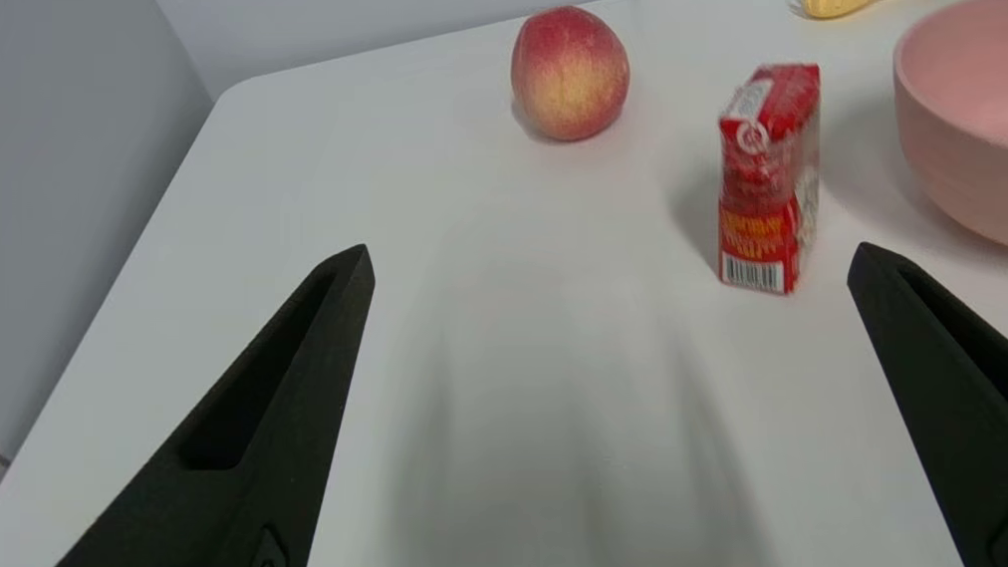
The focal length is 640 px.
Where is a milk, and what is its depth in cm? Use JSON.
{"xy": [767, 178], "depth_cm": 24.9}
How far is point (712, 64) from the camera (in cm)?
44.5
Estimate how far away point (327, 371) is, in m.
0.096
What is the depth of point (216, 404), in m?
0.081
